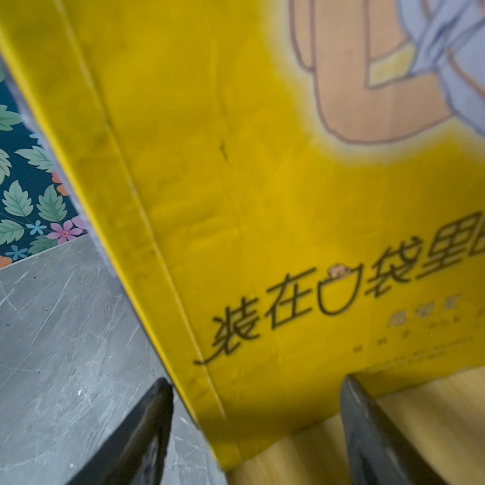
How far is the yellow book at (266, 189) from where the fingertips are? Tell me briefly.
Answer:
Measured from the fingertips, the yellow book at (266, 189) is 7.2 cm away.
